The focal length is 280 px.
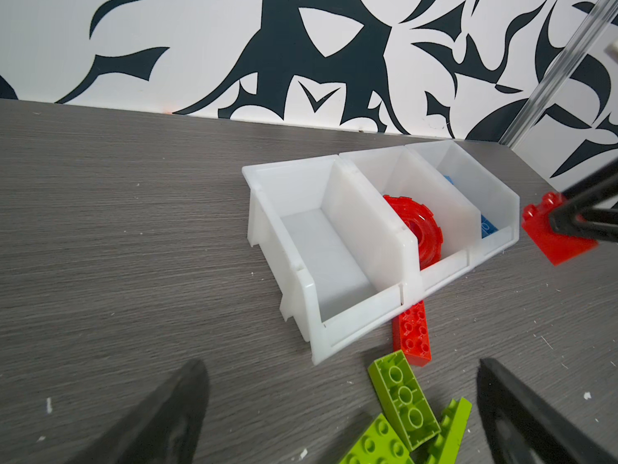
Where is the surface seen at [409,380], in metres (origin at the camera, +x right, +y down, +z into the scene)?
(0.090, 0.123, 0.245)

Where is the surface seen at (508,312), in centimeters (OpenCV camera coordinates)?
(26.1, 9.8, 34.3)

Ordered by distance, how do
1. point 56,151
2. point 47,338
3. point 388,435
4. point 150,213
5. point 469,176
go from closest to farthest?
point 388,435
point 47,338
point 150,213
point 56,151
point 469,176

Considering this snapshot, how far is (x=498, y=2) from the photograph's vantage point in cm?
48.7

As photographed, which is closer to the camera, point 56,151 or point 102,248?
point 102,248

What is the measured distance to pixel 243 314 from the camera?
0.278 metres

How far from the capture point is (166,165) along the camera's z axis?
389mm

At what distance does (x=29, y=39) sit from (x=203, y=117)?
22.1 cm

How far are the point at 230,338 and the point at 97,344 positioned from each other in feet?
0.324

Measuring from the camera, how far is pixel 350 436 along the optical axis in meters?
0.230

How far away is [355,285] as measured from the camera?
32.1 cm

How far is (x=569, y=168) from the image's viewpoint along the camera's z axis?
60.8 centimetres

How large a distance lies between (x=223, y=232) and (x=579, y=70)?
2.805 feet

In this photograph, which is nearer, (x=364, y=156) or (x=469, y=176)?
(x=364, y=156)

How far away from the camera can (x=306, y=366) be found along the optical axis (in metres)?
0.258

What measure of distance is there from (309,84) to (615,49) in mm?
445

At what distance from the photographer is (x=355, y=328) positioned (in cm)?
25.2

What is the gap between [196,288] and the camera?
28.6 centimetres

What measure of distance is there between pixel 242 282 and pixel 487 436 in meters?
0.248

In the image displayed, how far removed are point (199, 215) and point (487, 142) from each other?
0.763 meters

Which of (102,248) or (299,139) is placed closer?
(102,248)

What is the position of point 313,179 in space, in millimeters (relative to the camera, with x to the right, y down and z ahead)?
(7, -62, 344)

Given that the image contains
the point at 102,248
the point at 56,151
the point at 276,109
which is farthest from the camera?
the point at 276,109
